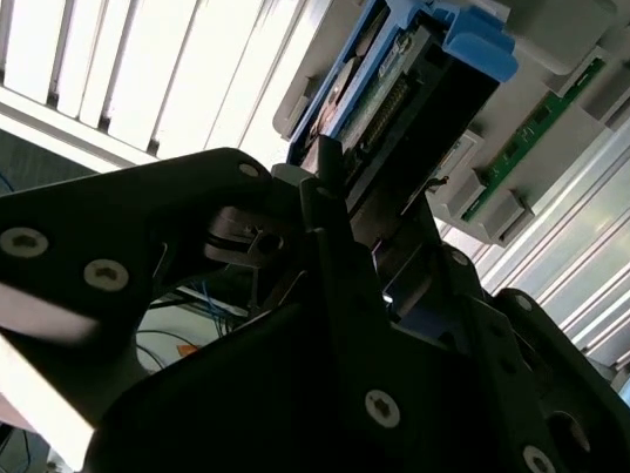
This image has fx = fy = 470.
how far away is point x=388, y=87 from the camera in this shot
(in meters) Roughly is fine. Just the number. 0.14
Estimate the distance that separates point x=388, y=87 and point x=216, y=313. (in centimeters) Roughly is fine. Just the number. 127
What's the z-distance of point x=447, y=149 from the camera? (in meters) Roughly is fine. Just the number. 0.13
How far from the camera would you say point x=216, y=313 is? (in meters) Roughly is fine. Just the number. 1.34
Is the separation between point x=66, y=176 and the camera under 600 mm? nope
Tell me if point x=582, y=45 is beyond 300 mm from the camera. nope
